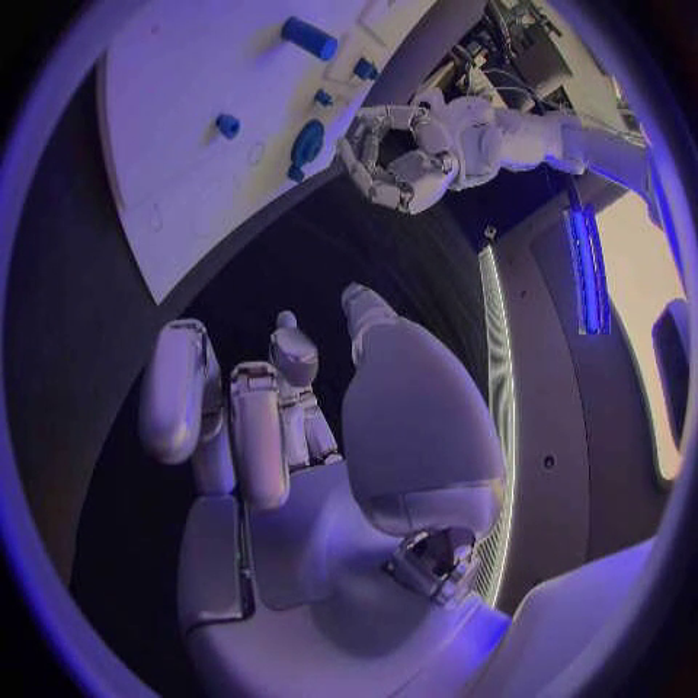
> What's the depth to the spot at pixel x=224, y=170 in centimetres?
About 13.6 centimeters.
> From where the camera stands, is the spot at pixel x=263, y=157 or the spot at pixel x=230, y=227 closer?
The spot at pixel x=263, y=157.
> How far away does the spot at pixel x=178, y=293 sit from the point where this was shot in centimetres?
About 20.9 centimeters.
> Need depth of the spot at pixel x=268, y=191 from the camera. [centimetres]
About 23.5 centimeters.
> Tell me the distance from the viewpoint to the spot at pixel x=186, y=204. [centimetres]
About 12.0 centimeters.
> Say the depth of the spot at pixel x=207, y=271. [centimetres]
About 24.9 centimeters.
